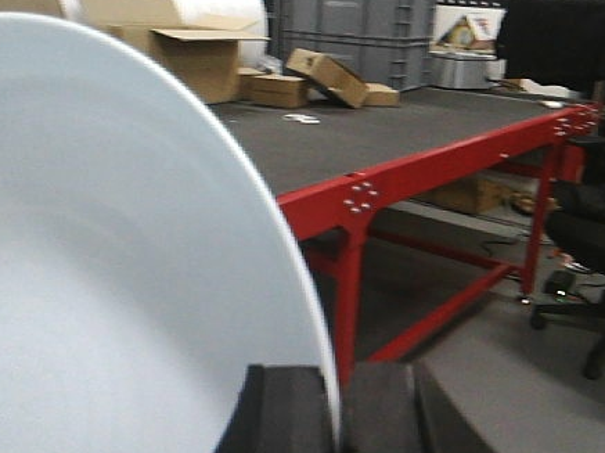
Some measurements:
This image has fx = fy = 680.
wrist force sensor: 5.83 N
What distance is the spot at pixel [35, 53] from the camera at? (in m) Format: JSON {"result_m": 0.160}
Let me know the depth of the spot at pixel [302, 146]. (in m) Format: JSON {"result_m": 1.479}
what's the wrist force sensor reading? the wrist force sensor reads 5.83 N.
Which of the spot at pixel [479, 366] and the spot seen at [69, 329] is the camera farther from? Format: JSON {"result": "spot at pixel [479, 366]"}
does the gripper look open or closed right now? it looks closed or nearly closed
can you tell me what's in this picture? a big pale, smooth, rounded object fills the left side up close, with dark gripper fingers at the bottom and a red-framed workbench holding cardboard boxes and a grey bin behind it.
